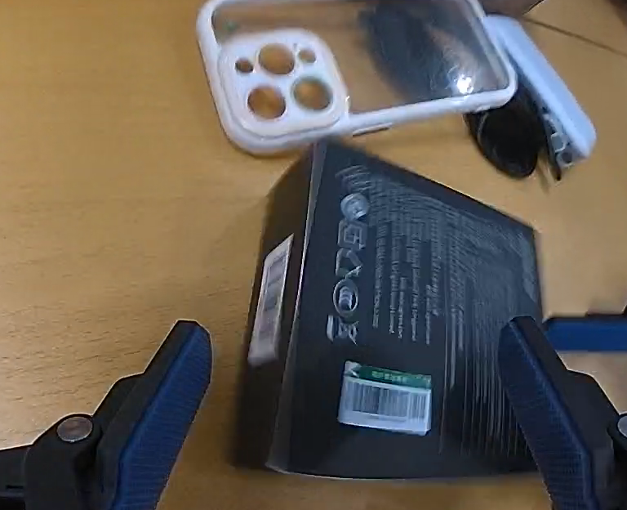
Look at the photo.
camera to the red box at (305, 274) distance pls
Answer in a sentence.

I can't tell, because I don't see any red box.

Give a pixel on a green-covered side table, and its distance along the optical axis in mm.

No green-covered side table in view, so I can't say.

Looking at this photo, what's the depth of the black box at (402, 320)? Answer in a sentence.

The black box at (402, 320) has a depth from the camera of 158 mm.

